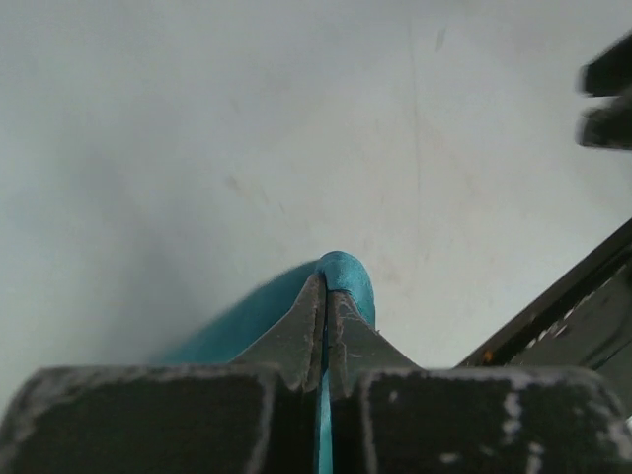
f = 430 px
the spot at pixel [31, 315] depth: 15 inches
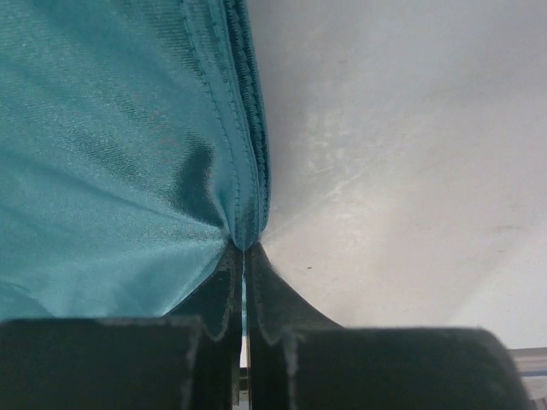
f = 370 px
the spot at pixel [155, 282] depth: 7 inches
